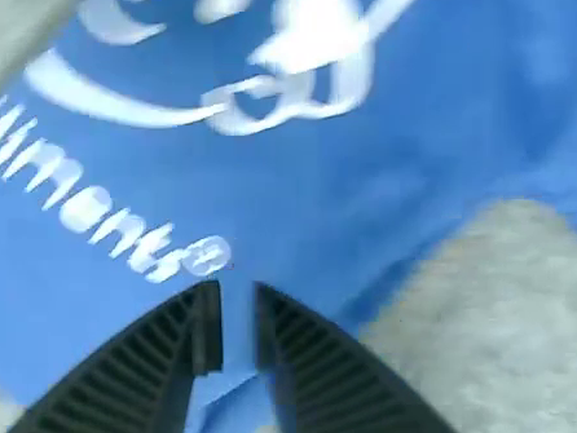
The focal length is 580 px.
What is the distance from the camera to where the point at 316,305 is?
224 millimetres

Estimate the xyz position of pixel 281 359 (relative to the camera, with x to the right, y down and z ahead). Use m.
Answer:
(-0.001, 0.026, 0.107)

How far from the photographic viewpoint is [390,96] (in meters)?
0.197

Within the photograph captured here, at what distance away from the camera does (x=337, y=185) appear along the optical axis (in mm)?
209

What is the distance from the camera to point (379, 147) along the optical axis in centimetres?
20.4

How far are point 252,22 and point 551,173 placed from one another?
0.113 metres

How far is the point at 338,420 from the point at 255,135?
0.128 metres

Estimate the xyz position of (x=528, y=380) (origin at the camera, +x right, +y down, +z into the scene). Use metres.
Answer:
(0.094, 0.065, 0.240)

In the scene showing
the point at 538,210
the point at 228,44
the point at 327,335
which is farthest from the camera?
the point at 538,210

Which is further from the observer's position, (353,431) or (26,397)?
(26,397)

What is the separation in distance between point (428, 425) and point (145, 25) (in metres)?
0.153

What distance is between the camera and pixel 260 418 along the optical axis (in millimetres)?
242

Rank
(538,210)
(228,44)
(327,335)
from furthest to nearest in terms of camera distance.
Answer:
(538,210)
(228,44)
(327,335)

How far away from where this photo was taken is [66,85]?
19.6 centimetres

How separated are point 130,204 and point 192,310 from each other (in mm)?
103

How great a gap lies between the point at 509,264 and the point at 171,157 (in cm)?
13.0

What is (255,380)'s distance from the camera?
23.5 centimetres

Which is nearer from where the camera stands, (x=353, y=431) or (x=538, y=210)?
(x=353, y=431)

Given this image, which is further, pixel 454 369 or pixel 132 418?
pixel 454 369

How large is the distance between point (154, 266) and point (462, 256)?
115 millimetres

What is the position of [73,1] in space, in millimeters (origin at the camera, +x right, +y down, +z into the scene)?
(-71, -71, 187)

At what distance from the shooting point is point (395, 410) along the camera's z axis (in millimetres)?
93

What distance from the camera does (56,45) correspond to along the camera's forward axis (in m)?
0.192
